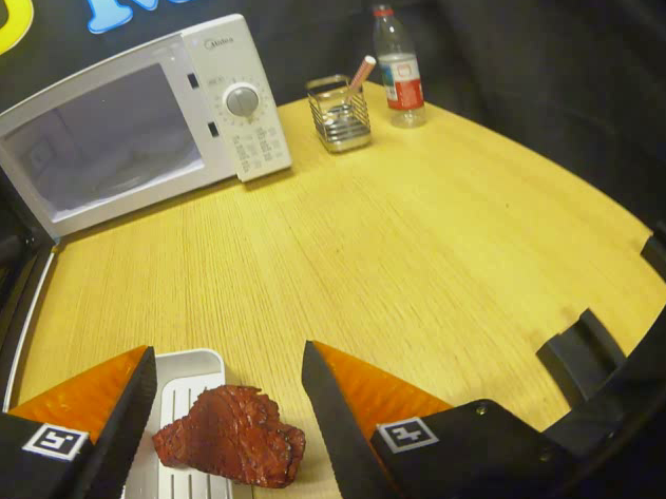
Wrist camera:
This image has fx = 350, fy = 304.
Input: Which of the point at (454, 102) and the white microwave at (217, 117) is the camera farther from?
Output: The point at (454, 102), I'd say.
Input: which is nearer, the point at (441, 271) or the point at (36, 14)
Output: The point at (441, 271) is nearer the lens.
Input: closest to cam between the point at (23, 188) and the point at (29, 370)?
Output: The nearer one is the point at (29, 370).
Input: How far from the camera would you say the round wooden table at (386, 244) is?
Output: I'd estimate 33.4 centimetres.
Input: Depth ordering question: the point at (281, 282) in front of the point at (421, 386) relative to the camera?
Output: no
